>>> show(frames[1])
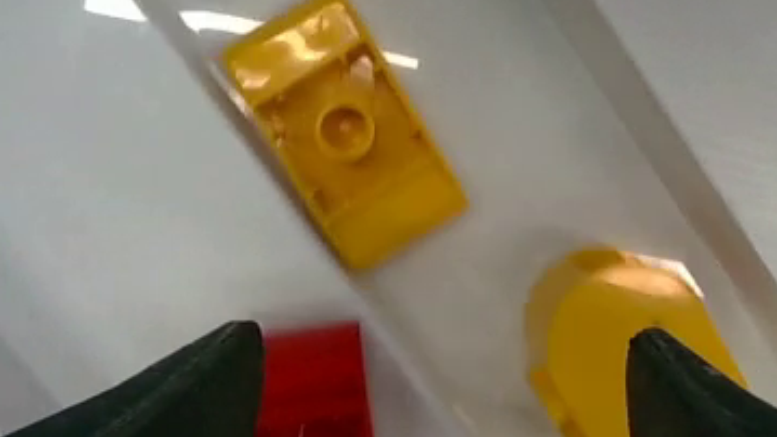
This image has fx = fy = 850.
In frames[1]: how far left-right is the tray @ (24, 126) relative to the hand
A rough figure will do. Around 96 millimeters left.
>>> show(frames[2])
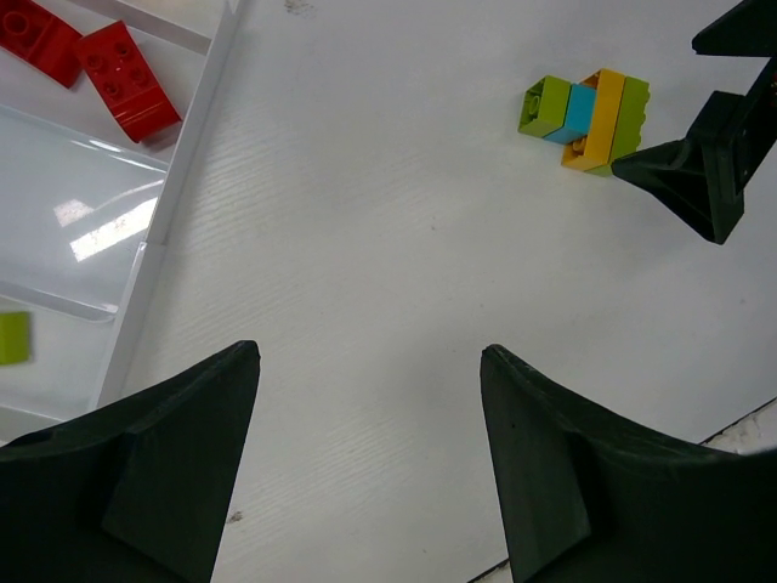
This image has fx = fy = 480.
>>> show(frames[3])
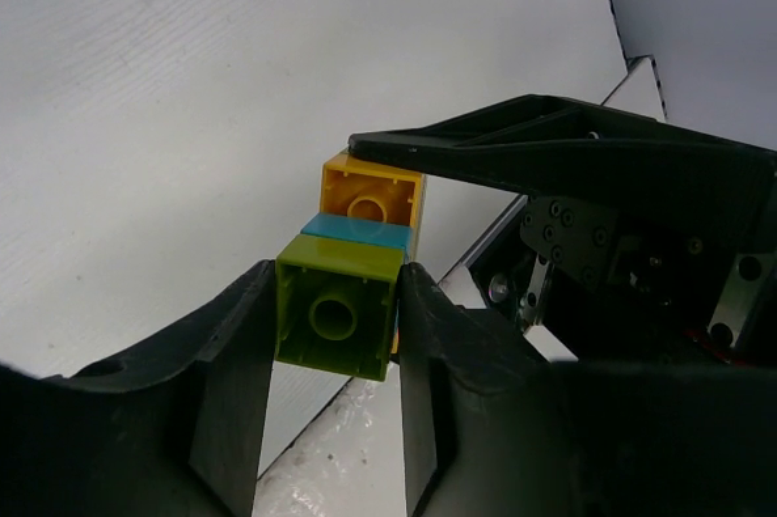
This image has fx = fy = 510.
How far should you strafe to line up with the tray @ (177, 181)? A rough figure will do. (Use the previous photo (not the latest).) Close to 126 millimeters left.
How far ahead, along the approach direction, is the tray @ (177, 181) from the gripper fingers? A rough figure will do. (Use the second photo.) 164 millimeters in the pointing direction.
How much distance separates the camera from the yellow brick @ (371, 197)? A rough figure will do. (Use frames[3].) 163 millimeters or so.
